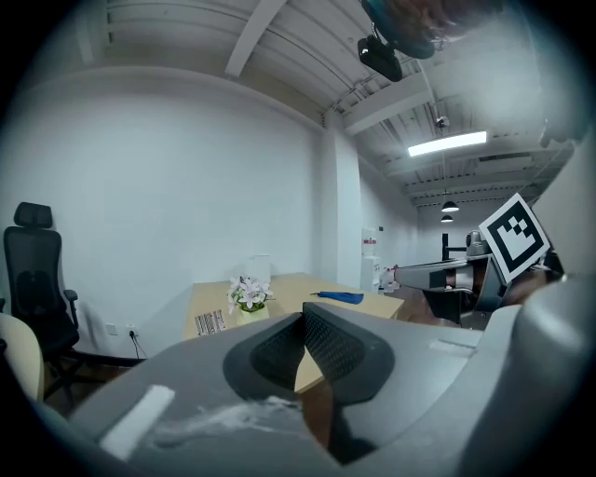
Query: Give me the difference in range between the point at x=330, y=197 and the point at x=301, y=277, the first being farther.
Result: 0.31 meters
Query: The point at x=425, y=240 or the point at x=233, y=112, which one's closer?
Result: the point at x=233, y=112
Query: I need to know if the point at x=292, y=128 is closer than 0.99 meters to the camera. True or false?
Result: false
